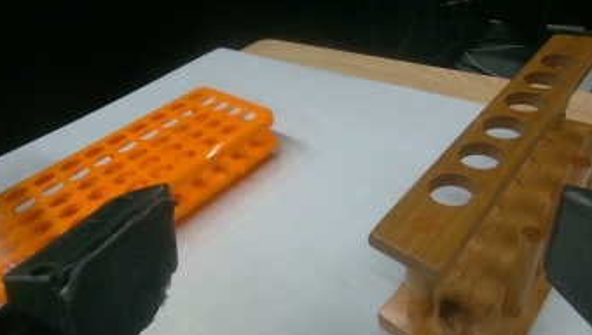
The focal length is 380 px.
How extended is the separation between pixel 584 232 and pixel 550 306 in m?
0.171

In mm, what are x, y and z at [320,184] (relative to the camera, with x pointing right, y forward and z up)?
(22, 330, -15)

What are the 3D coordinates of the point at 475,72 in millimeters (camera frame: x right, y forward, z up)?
(805, 1652, 426)

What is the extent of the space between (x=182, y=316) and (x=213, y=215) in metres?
0.094

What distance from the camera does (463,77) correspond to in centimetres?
46.3

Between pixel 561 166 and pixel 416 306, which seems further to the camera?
pixel 561 166

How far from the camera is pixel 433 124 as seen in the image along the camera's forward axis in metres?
0.363

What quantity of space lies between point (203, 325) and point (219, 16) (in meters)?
1.270

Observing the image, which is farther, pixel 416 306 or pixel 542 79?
pixel 542 79

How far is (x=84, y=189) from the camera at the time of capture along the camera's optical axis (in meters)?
0.319

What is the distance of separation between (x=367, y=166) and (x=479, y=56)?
1.717 meters

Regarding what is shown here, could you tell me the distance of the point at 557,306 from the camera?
0.659 feet

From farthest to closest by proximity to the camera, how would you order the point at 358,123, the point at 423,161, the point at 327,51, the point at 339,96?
the point at 327,51 → the point at 339,96 → the point at 358,123 → the point at 423,161

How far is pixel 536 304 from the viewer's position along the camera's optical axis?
19.1cm

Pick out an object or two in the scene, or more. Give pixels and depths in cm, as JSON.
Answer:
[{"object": "empty wooden rack", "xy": [498, 185], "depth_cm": 17.1}]

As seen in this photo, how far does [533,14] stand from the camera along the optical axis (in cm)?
145.4

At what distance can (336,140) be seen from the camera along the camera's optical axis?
377 mm

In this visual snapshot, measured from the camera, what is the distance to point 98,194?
310 mm
